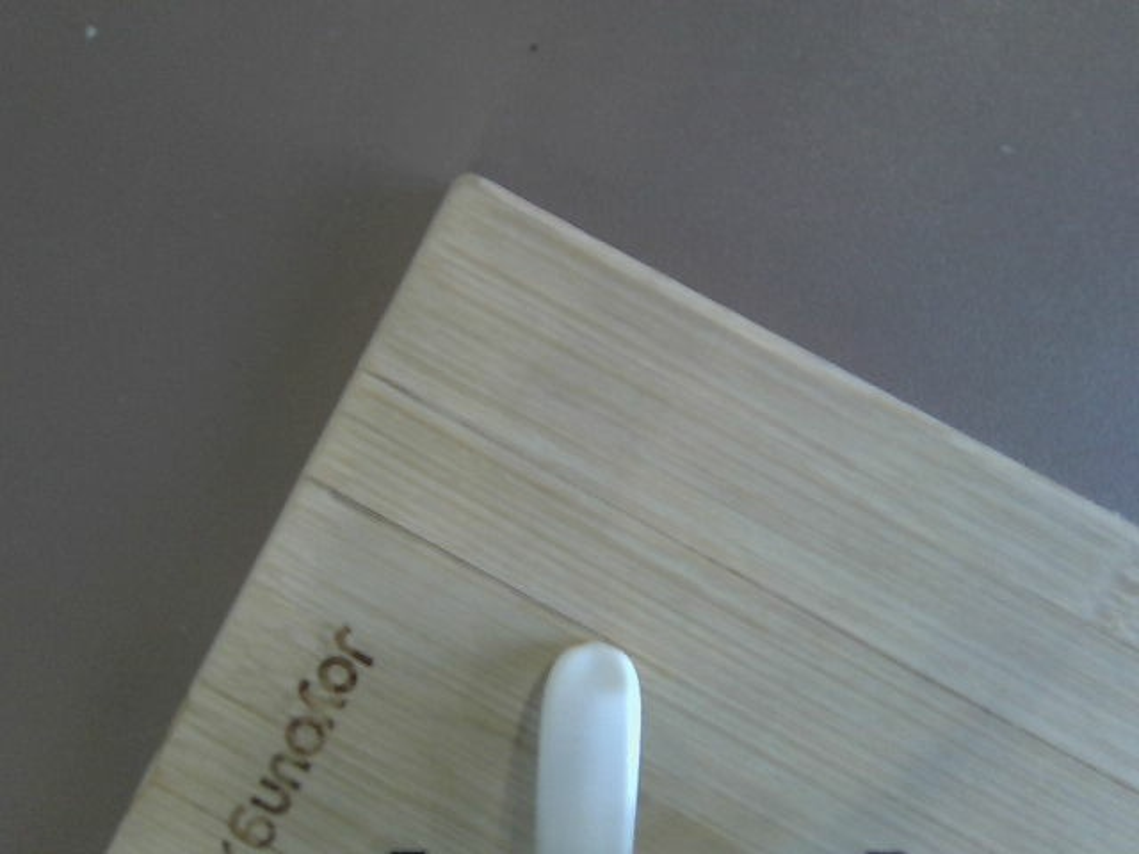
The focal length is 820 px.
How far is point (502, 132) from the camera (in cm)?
16.3
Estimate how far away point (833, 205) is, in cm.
16.1
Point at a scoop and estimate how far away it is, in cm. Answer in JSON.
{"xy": [591, 701], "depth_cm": 14.2}
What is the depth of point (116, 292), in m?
0.169
